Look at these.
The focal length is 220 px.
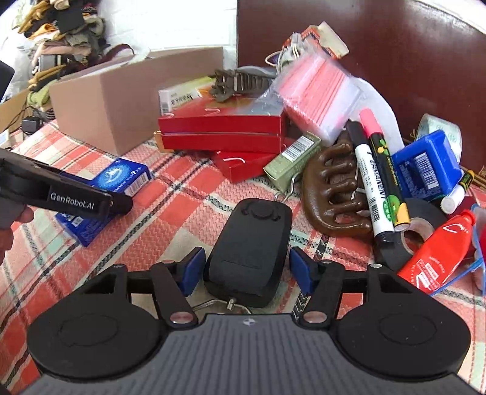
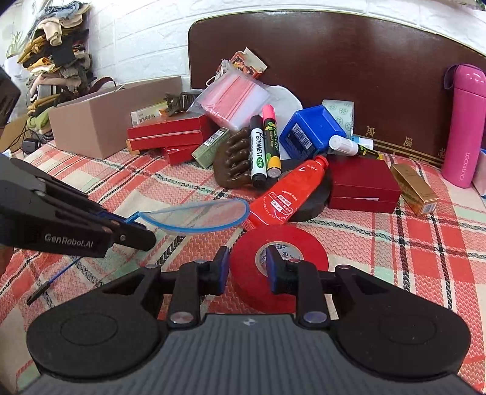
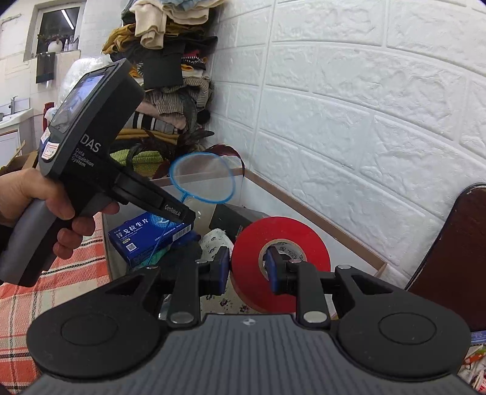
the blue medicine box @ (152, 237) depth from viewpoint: 26 cm
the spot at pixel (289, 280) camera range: 9 cm
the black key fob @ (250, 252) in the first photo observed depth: 13 cm
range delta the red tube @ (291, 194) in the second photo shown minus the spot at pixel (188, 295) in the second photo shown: 15 cm
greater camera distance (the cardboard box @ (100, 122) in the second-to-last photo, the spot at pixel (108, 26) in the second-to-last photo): The spot at pixel (108, 26) in the second-to-last photo
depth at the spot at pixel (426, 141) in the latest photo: 17 cm
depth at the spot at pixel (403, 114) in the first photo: 27 cm
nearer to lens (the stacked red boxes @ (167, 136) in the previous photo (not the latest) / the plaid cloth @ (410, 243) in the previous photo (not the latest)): The plaid cloth
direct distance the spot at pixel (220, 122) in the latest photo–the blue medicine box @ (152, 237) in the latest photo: 31 cm
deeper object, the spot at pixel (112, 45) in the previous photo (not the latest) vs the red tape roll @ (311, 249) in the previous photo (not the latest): The spot at pixel (112, 45) in the previous photo (not the latest)
